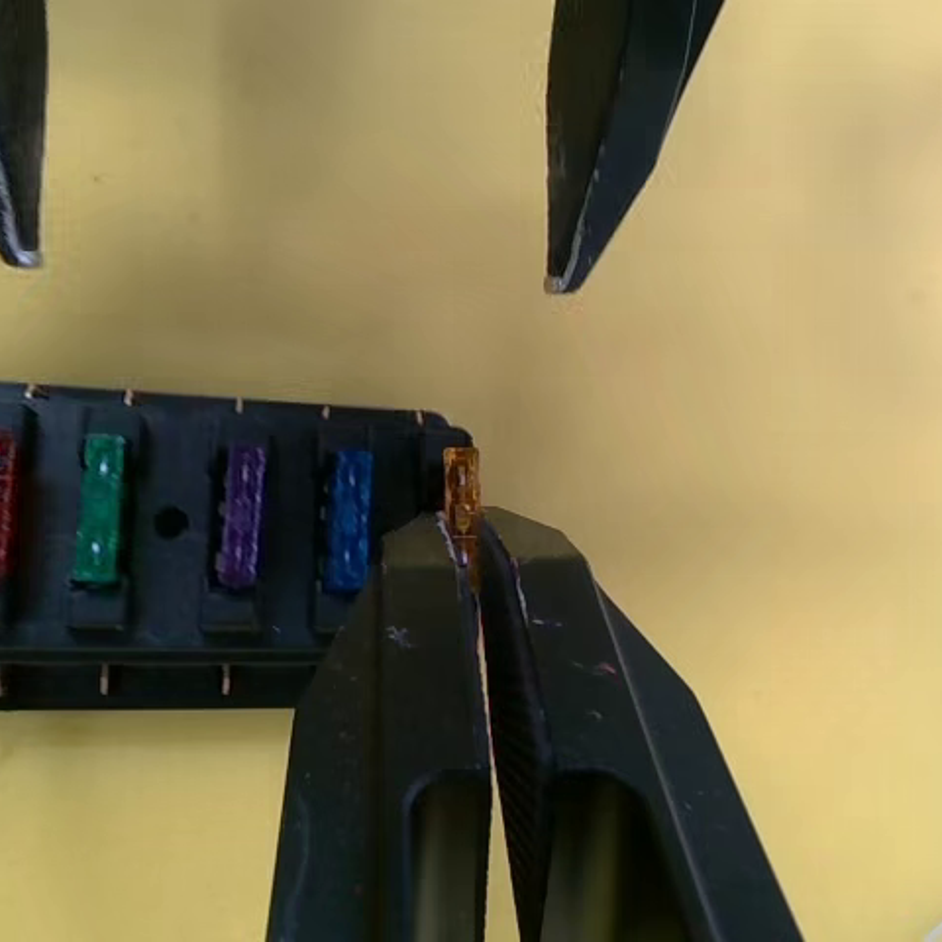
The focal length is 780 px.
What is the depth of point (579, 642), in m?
0.070
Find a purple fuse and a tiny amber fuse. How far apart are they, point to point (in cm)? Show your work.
Purple fuse: at (248, 460), depth ≈ 11.4 cm
Tiny amber fuse: at (462, 495), depth ≈ 10.9 cm
Gap in the image plane ≈ 3.1 cm
Depth gap = 11.4 - 10.9 = 0.5 cm
Straight-line distance = √(gap in the image plane² + depth gap²) = √(3.1² + 0.5²) = 3.1 cm
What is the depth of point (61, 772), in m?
0.116
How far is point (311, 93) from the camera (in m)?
0.154
